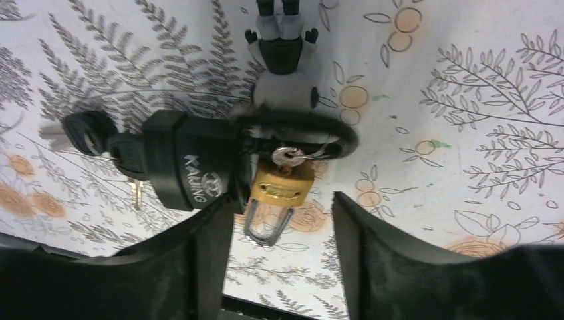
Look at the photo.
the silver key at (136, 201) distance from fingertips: 12.2 cm
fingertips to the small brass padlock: 1.0 cm
